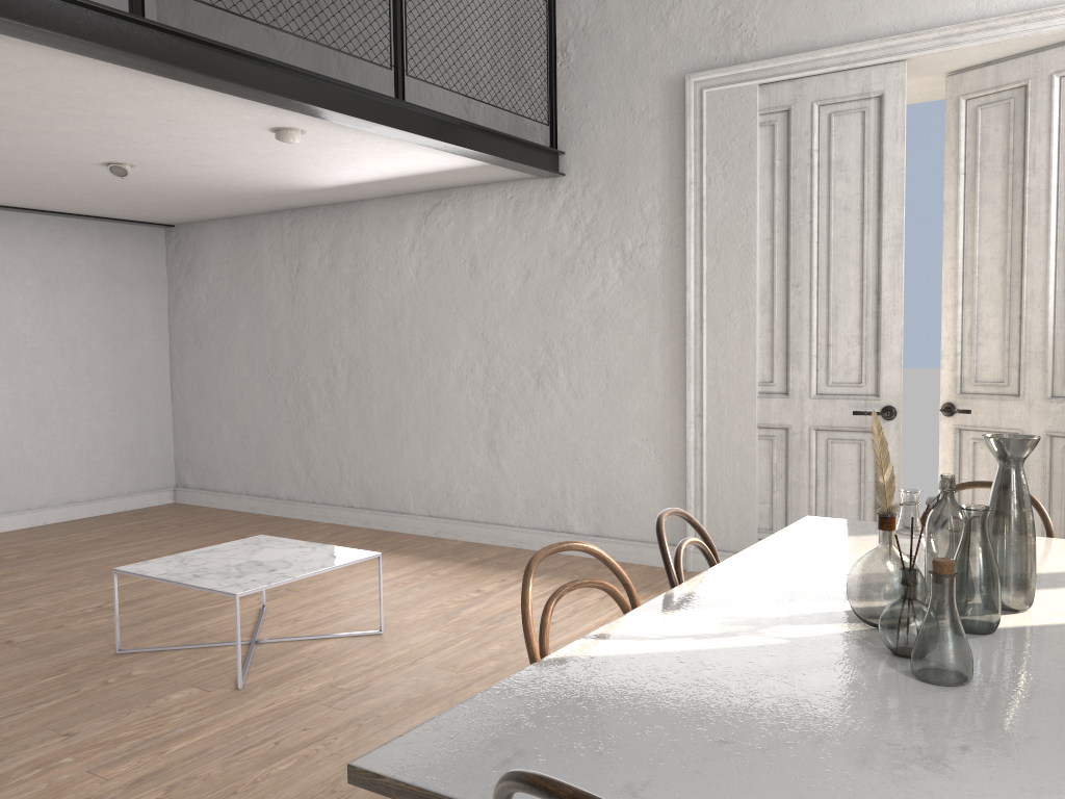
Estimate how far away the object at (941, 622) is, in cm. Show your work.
Endpoints: (942, 557), (941, 685)
Actual size ≈ 22.6 cm
Size in the image = √((942 − 941)² + (685 − 557)²) = 128 px
Focal length ≈ 920 px
Distance = focal length × actual size ÷ size in the image = 920 × 22.6 ÷ 128 = 162.4 cm
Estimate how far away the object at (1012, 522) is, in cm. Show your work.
Endpoints: (1012, 433), (1006, 609)
Actual size ≈ 38.9 cm
Size in the image = √((1012 − 1006)² + (609 − 433)²) = 176 px
Distance = focal length × actual size ÷ size in the image = 920 × 38.9 ÷ 176 = 203.3 cm
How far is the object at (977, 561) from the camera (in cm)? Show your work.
Endpoints: (973, 505), (980, 634)
Actual size ≈ 26.5 cm
Size in the image = √((980 − 973)² + (634 − 505)²) = 129 px
Distance = focal length × actual size ÷ size in the image = 920 × 26.5 ÷ 129 = 189.0 cm
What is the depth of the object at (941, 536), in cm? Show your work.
Endpoints: (941, 475), (929, 598)
Actual size ≈ 27.2 cm
Size in the image = √((941 − 929)² + (598 − 475)²) = 124 px
Distance = focal length × actual size ÷ size in the image = 920 × 27.2 ÷ 124 = 201.8 cm
